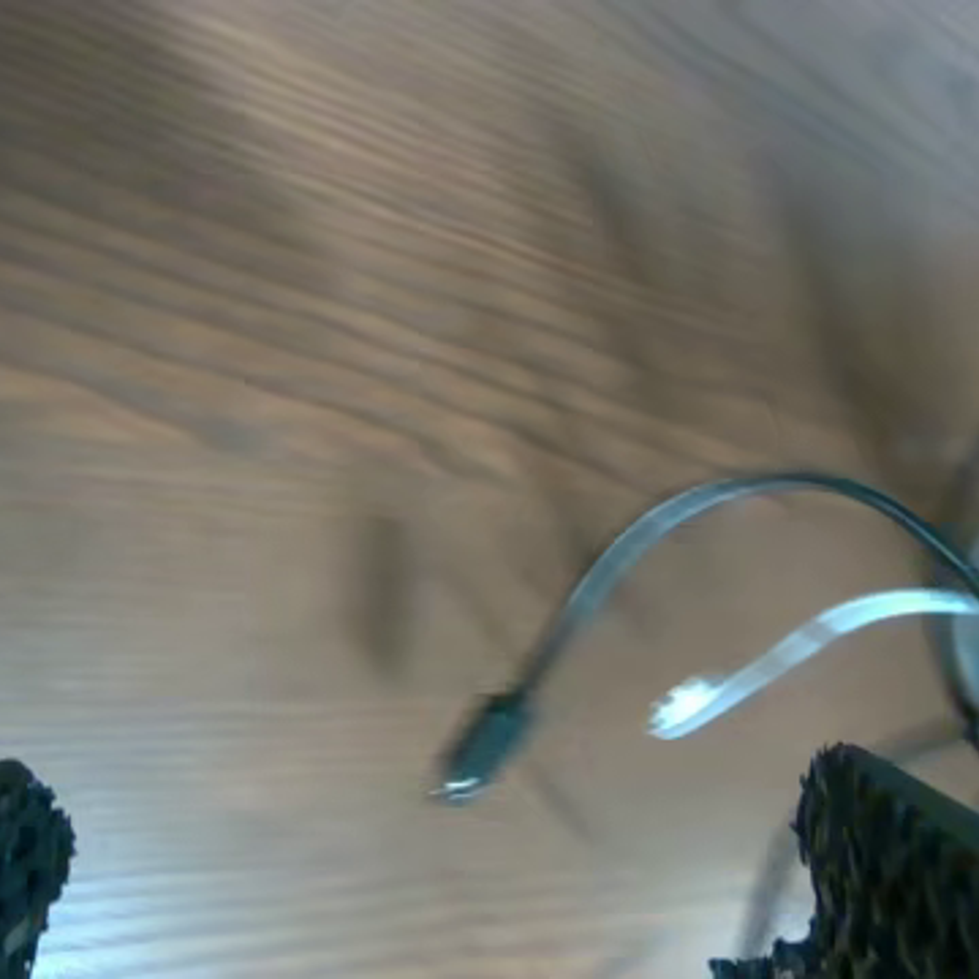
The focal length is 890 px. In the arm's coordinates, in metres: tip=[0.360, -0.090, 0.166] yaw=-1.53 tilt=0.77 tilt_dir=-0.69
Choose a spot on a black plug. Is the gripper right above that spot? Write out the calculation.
Black plug: pixel (493, 732)
Spot straight below the gripper: (72, 659)
Offset right in the image ≈ 0.147 m
Offset up in the image ≈ -0.033 m
Image right, in the arm's axes = (cos(yaw), sin(yaw)) = (cos(-1.53), sin(-1.53)) = (0.041, -0.999)
Image up, in the arm's axes = (-sin(yaw), cos(yaw)) = (0.999, 0.041)
Move = offset right * image right + offset up * image up = 0.147 * (0.041, -0.999) + (-0.033) * (0.999, 0.041) = (-0.027, -0.148) m
Target = tip + move = (0.360, -0.090) + (-0.027, -0.148) = (0.333, -0.238) m
Distance to move = sqrt((-0.027)^2 + (-0.148)^2) = 0.150 m
Lined up (within 0.02 m)? 0.150 >= 0.02, so no
